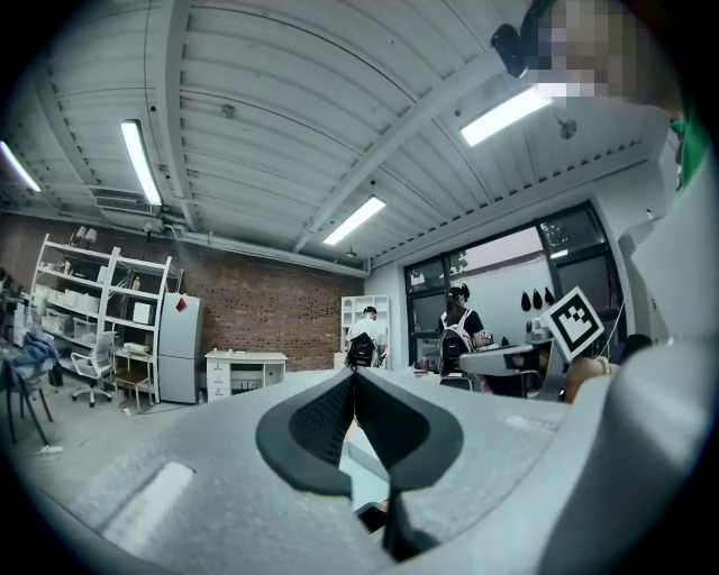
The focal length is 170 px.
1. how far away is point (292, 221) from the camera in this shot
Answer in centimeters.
Its depth is about 266.7 cm.
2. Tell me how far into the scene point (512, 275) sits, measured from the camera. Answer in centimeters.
It's roughly 217.1 cm from the lens.
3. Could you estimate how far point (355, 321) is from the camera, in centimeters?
Somewhere near 357.3 cm.
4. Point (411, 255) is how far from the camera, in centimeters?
I'd say 338.4 cm.
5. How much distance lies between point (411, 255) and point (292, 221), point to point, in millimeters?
Just about 2366 mm.
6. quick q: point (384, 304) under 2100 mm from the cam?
No
